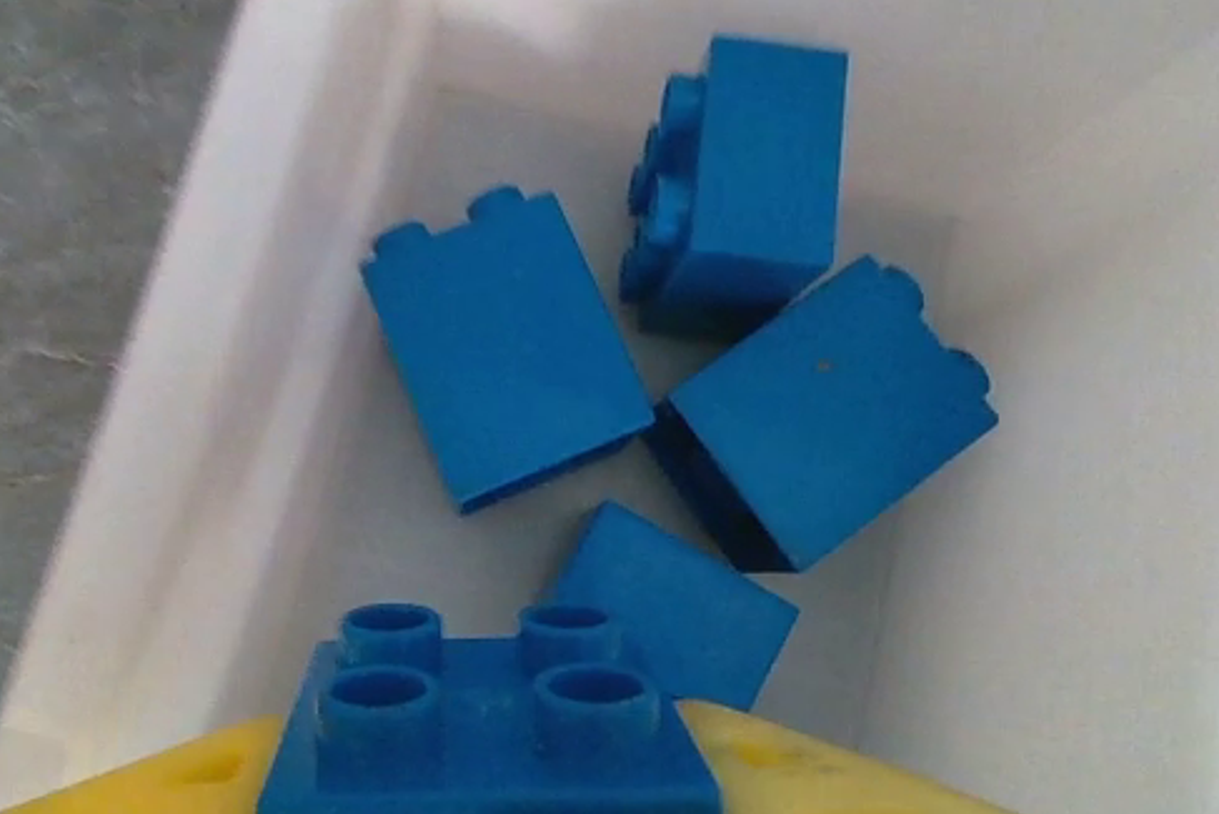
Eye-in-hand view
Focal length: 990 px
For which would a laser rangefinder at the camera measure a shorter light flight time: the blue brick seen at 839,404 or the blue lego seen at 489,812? The blue lego
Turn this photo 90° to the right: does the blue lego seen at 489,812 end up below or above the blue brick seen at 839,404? Above
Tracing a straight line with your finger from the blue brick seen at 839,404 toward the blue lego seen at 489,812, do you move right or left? Left
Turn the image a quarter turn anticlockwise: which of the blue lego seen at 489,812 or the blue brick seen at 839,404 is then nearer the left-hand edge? The blue brick
